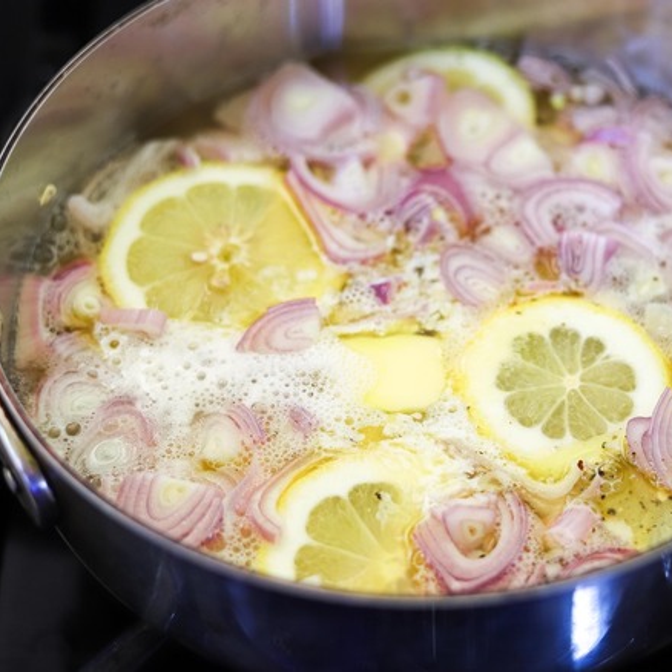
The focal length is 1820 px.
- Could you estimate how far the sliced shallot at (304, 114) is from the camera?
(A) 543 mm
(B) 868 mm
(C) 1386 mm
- (A) 543 mm
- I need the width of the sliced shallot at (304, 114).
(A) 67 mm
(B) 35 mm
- (B) 35 mm
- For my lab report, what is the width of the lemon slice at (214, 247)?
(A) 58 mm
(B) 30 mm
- (A) 58 mm
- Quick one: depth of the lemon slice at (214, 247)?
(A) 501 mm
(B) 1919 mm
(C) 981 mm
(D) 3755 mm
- (A) 501 mm
